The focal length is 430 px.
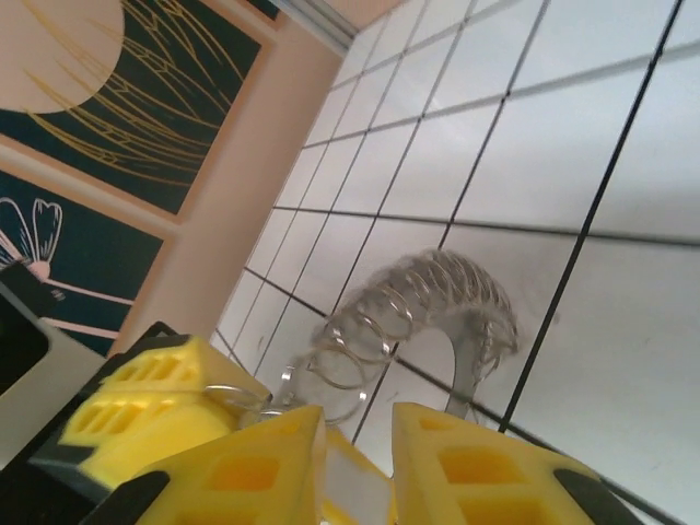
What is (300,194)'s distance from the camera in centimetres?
58.1

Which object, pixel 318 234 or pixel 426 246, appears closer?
pixel 426 246

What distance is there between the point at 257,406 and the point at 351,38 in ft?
2.449

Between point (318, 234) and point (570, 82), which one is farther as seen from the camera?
point (318, 234)

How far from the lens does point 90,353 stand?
0.590ft

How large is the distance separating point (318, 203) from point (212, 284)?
292 mm

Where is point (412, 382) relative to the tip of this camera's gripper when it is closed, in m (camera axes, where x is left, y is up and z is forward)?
(-0.037, -0.037, 0.174)

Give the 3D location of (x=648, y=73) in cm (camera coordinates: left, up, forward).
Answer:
(-15.3, 9.9, 22.0)

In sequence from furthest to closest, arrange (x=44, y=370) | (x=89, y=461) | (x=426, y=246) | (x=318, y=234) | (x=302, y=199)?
(x=302, y=199) > (x=318, y=234) > (x=426, y=246) > (x=44, y=370) > (x=89, y=461)

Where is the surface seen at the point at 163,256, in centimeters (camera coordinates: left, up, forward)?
(29.0, 1.7, 67.1)

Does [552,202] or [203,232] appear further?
[203,232]

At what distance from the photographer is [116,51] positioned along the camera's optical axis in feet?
1.996

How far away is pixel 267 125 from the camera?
71.2 centimetres

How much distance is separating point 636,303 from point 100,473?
0.202 meters

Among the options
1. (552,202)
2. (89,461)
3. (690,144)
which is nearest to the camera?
(89,461)

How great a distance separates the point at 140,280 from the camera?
0.661 m

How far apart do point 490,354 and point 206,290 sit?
1.876 ft

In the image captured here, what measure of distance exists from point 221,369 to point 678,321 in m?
0.170

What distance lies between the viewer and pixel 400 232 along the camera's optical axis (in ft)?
1.135

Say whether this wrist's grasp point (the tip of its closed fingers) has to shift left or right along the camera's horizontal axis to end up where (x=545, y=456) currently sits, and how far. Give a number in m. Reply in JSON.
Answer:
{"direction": "right", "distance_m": 0.028}

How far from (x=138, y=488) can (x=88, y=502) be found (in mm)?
121

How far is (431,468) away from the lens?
0.210ft

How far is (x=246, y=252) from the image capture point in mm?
724

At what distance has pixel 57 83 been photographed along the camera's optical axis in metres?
0.584

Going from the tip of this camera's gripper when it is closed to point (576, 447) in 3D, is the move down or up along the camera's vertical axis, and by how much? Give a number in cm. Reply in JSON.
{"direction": "down", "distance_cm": 4.0}

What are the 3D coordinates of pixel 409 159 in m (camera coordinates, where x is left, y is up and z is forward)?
(-0.053, 0.095, 0.382)

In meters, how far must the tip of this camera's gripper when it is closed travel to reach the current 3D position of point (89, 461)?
0.077
